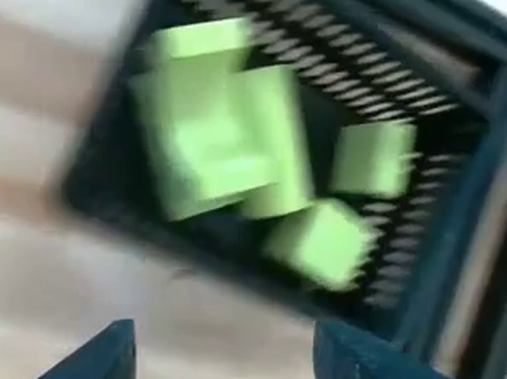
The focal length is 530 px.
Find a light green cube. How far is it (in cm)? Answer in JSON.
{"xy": [320, 242], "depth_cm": 22.7}
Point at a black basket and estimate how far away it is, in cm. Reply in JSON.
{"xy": [370, 81], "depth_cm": 22.2}
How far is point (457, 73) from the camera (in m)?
0.271
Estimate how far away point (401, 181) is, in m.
0.248
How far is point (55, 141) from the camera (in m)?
0.219
